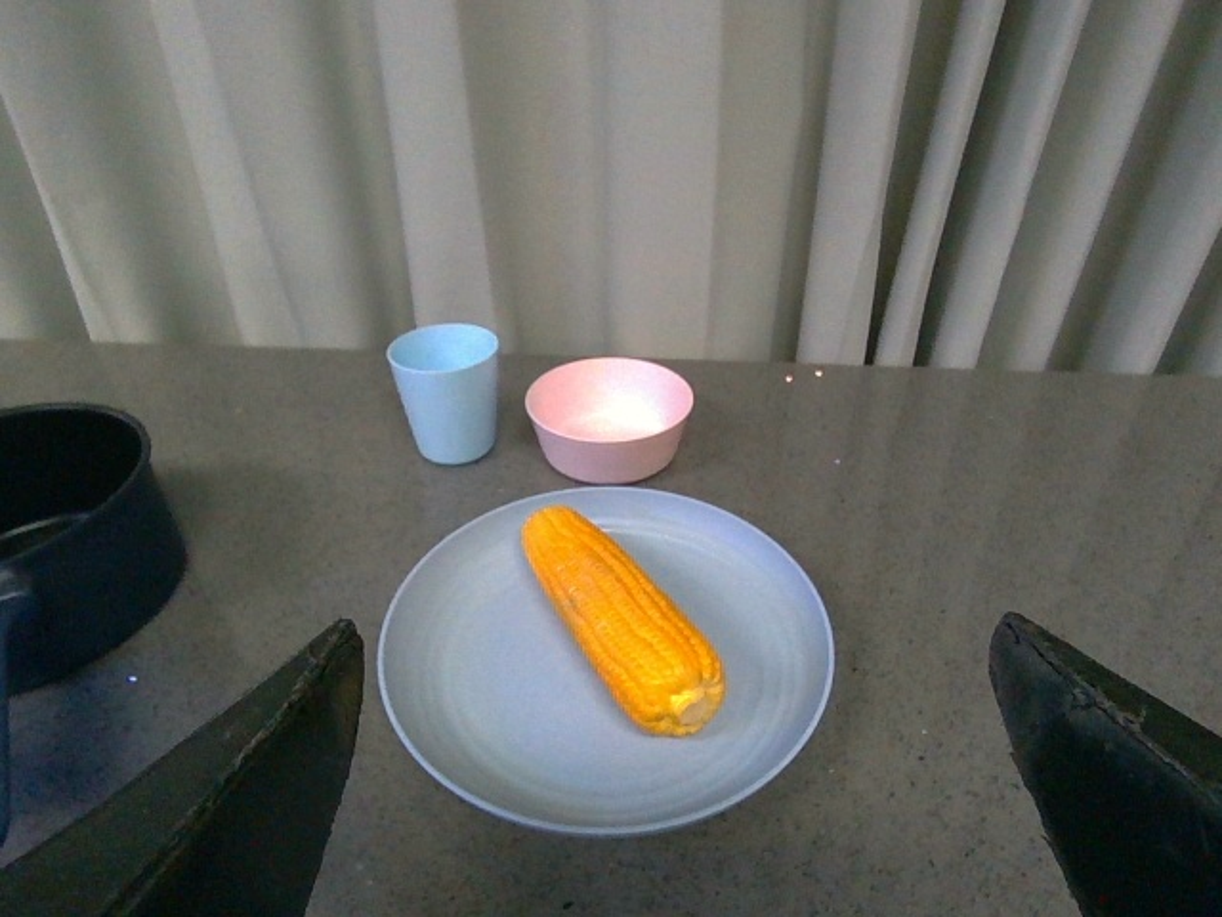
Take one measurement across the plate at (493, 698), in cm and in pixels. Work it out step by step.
Real span ≈ 21.9 cm
Edges: (379, 661), (833, 661)
Apparent span = 833 - 379 = 454 px
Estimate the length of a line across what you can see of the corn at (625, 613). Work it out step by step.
Real span ≈ 4.6 cm
Edges: (584, 650), (656, 587)
Apparent span = √((656 - 584)² + (650 - 587)²) = 96 px
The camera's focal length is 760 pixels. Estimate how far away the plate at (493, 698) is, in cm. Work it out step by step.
Depth = focal length × real span / apparent span = 760 × 21.9 / 454 = 36.7 cm
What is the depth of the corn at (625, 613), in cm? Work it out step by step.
Depth = focal length × real span / apparent span = 760 × 4.6 / 96 = 36.4 cm
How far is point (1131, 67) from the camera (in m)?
0.543
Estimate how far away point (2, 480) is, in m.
0.473
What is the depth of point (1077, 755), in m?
0.083
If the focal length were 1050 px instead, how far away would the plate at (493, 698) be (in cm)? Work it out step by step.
Depth = focal length × real span / apparent span = 1050 × 21.9 / 454 = 50.6 cm
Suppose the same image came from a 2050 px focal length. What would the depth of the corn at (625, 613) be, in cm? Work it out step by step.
Depth = focal length × real span / apparent span = 2050 × 4.6 / 96 = 98.2 cm
